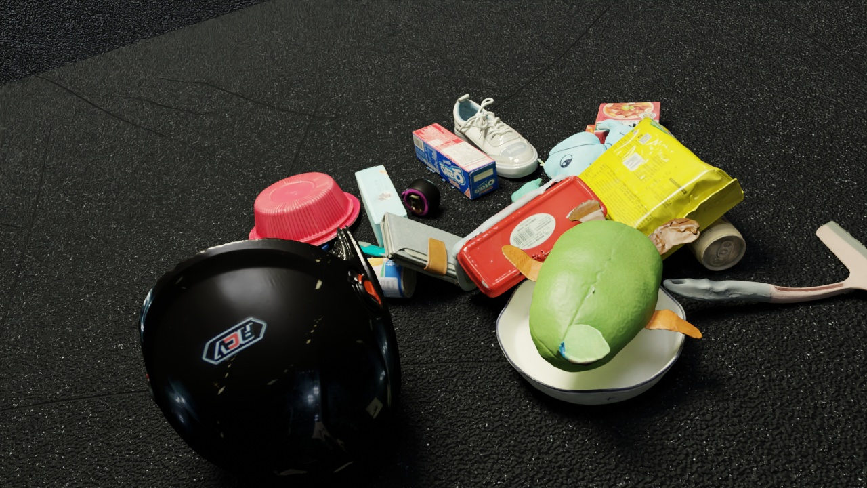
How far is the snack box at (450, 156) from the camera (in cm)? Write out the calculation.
Endpoints: (414, 130), (495, 189)
Actual size ≈ 17.4 cm
Apparent size = √((495 − 414)² + (189 − 130)²) = 100 px
Focal length ≈ 620 px
Depth = focal length × actual size ÷ apparent size = 620 × 17.4 ÷ 100 = 107.9 cm
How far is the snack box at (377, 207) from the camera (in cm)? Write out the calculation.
Endpoints: (356, 172), (383, 245)
Actual size ≈ 12.1 cm
Apparent size = √((383 − 356)² + (245 − 172)²) = 78 px
Depth = focal length × actual size ÷ apparent size = 620 × 12.1 ÷ 78 = 96.2 cm
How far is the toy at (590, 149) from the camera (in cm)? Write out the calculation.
Endpoints: (547, 176), (618, 121)
Actual size ≈ 14.4 cm
Apparent size = √((618 − 547)² + (176 − 121)²) = 90 px
Depth = focal length × actual size ÷ apparent size = 620 × 14.4 ÷ 90 = 99.2 cm
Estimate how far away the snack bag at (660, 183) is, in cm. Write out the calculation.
Endpoints: (623, 136), (703, 230)
Actual size ≈ 16.6 cm
Apparent size = √((703 − 623)² + (230 − 136)²) = 123 px
Depth = focal length × actual size ÷ apparent size = 620 × 16.6 ÷ 123 = 83.7 cm
